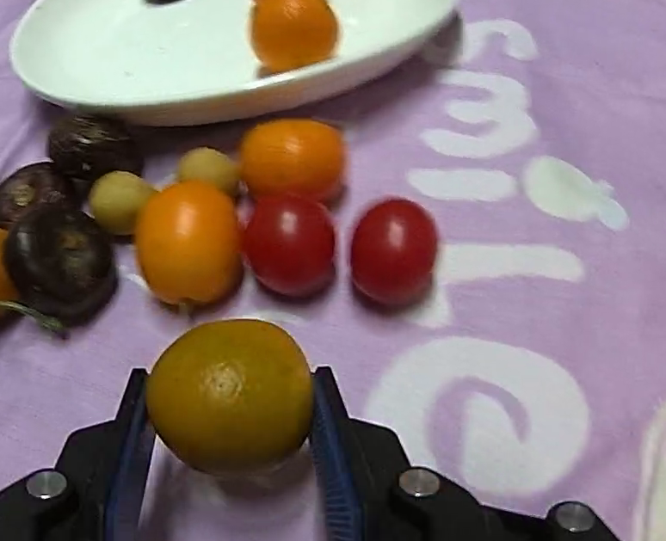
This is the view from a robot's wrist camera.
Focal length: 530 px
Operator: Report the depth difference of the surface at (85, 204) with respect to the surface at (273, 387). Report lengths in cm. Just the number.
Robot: 9.1
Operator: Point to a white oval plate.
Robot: (89, 67)
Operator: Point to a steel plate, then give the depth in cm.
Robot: Steel plate not visible
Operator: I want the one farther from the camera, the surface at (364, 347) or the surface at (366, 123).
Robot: surface at (366, 123)
